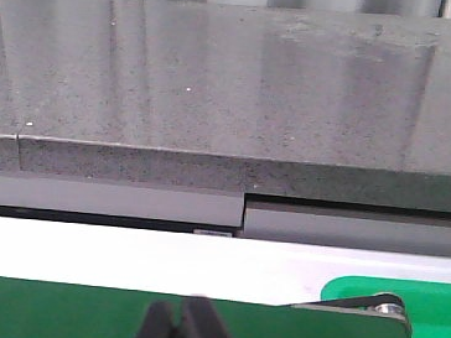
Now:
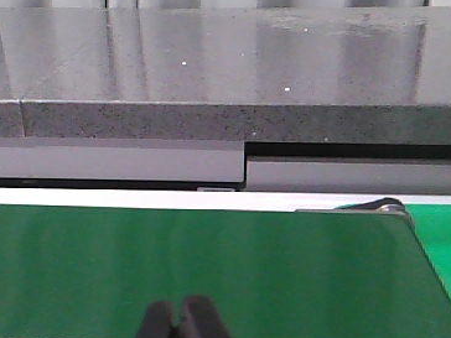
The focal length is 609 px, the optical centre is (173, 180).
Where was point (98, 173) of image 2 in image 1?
[94, 209]
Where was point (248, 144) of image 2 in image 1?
[248, 194]
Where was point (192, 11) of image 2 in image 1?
[200, 7]
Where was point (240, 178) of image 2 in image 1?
[238, 224]
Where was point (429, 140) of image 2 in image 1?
[432, 206]
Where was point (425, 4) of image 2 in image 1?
[441, 12]
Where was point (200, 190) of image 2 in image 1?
[196, 232]
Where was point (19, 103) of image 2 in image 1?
[16, 139]
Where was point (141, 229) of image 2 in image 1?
[135, 322]
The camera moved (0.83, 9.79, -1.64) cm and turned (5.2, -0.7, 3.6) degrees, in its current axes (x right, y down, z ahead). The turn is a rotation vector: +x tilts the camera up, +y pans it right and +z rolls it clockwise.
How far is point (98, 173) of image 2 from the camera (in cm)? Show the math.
In image 1: (94, 209)
Lens distortion: small
Corrected for the turn = (94, 209) rotated by (-5.2, 0.7, -3.6) degrees = (105, 269)
Parallax in y = 269 − 173 = 96 px
Pixels from centre = 269 − 180 = 89 px
Depth = (focal length × move down − pixels from centre × move ahead) ÷ parallax = (609 × 9.79 − 89 × (-1.64)) ÷ 96 = (5962.11 − (-145.96)) ÷ 96 = 6108.07 ÷ 96 = 63.6 cm
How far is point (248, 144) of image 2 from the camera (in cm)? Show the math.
In image 1: (248, 194)
Lens distortion: small
Corrected for the turn = (248, 194) rotated by (-5.2, 0.7, -3.6) degrees = (259, 245)
Parallax in y = 245 − 144 = 101 px
Pixels from centre = 245 − 180 = 65 px
Depth = (focal length × move down − pixels from centre × move ahead) ÷ parallax = (609 × 9.79 − 65 × (-1.64)) ÷ 101 = (5962.11 − (-106.6)) ÷ 101 = 6068.71 ÷ 101 = 60.1 cm
